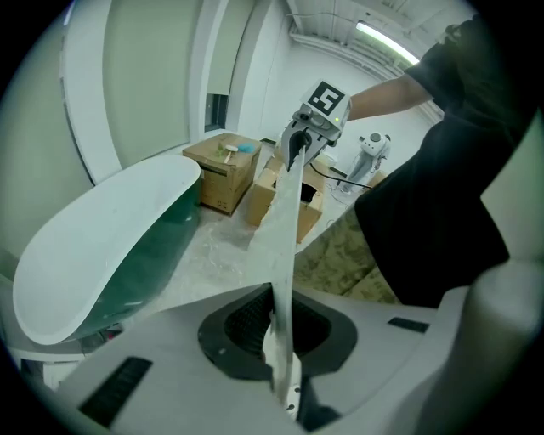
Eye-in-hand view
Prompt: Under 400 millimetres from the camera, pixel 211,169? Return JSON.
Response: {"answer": false}

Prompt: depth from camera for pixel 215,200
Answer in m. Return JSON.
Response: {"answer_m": 1.089}

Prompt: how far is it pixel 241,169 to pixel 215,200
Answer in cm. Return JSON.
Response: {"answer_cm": 38.5}

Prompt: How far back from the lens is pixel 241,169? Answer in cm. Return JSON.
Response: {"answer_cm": 91.4}

